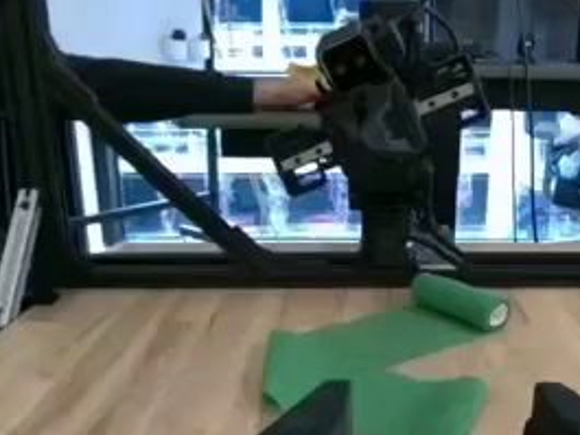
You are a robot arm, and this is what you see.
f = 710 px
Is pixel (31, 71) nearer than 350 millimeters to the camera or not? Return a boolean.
false

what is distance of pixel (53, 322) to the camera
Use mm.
649 millimeters

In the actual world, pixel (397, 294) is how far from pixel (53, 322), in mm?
315 millimeters

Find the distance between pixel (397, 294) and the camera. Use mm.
685 millimeters

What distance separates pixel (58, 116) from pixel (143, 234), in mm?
170 millimeters

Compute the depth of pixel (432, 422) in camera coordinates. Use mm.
443 millimeters

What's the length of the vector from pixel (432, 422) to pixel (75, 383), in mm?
266 millimeters

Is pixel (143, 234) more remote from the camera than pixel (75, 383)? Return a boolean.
true

